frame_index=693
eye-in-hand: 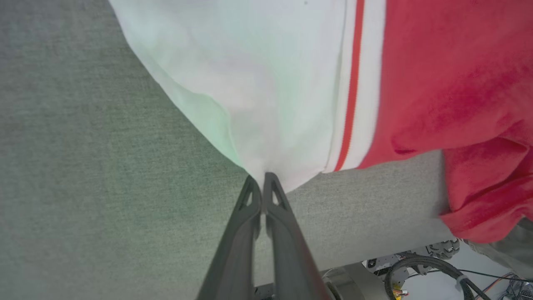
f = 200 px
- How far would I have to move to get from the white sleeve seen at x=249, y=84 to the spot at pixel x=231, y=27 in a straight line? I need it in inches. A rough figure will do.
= 1
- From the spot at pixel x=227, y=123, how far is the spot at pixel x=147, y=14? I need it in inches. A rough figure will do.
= 2
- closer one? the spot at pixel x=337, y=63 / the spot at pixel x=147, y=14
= spot at pixel x=147, y=14
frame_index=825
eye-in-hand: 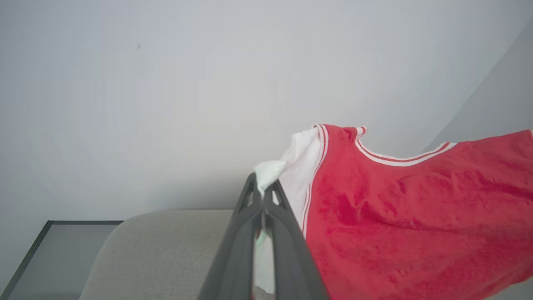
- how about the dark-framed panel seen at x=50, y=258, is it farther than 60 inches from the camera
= No
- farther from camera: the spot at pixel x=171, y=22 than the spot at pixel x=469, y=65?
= No
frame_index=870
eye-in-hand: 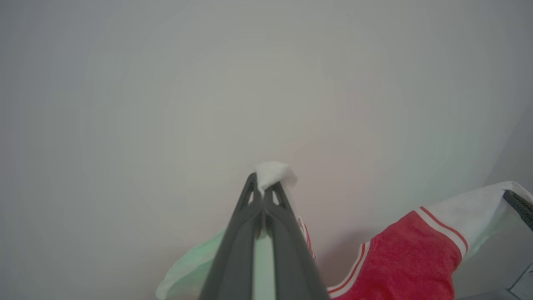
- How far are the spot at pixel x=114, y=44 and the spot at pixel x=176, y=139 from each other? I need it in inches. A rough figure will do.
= 3
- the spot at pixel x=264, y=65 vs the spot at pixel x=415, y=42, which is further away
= spot at pixel x=415, y=42
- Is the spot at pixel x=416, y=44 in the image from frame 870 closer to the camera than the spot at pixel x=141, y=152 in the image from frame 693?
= No
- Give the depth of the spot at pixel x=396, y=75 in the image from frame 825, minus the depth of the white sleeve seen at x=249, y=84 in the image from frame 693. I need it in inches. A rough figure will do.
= 14
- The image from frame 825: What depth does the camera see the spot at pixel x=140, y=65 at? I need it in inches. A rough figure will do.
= 15
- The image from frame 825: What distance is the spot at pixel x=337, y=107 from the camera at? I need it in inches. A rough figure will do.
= 19
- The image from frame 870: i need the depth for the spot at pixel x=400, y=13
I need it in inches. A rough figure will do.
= 10
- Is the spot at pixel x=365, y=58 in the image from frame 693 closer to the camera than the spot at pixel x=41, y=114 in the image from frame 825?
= Yes
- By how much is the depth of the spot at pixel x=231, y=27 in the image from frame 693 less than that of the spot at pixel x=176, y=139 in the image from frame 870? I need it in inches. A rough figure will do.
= 4
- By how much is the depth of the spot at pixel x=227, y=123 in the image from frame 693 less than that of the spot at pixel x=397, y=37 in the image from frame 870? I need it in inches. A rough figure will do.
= 5
